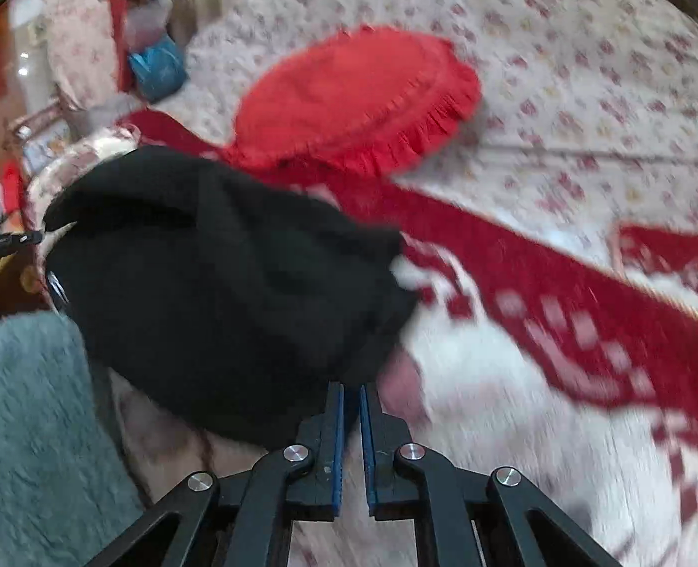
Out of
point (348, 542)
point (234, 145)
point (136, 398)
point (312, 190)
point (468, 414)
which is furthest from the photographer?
point (234, 145)

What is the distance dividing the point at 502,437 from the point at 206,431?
157 mm

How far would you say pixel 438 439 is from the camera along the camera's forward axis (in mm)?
129

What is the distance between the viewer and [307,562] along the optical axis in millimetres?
99

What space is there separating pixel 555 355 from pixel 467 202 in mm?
241

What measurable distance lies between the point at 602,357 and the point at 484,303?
9.1 cm

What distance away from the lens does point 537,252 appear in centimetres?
21.8

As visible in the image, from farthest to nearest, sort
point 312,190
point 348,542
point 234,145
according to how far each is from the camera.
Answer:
1. point 234,145
2. point 312,190
3. point 348,542

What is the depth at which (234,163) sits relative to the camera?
399mm

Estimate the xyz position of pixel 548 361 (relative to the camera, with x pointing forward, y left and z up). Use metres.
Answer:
(0.144, -0.114, -0.042)

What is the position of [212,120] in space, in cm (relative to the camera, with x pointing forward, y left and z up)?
(65.8, 34.3, 42.6)

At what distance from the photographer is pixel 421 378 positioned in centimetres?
15.5

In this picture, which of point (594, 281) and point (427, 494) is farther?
point (594, 281)

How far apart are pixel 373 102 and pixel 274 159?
150mm

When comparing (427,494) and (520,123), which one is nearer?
(427,494)

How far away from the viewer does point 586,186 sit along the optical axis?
0.332 metres

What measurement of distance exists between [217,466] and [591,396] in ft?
0.705

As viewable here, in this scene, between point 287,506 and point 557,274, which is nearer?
point 287,506

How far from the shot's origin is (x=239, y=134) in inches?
17.36

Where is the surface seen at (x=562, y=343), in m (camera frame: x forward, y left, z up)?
(0.154, -0.132, -0.033)

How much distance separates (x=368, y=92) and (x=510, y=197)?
0.803 ft

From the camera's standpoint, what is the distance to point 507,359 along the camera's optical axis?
5.88 inches

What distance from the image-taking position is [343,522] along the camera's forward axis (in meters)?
0.111
